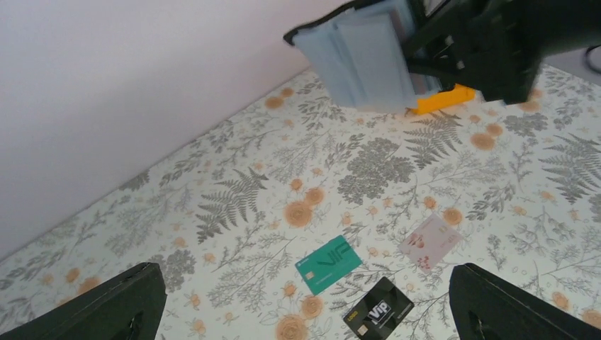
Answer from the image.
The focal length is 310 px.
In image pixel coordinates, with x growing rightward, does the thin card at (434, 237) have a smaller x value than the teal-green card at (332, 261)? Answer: no
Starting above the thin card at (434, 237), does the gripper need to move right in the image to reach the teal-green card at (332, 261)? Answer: no
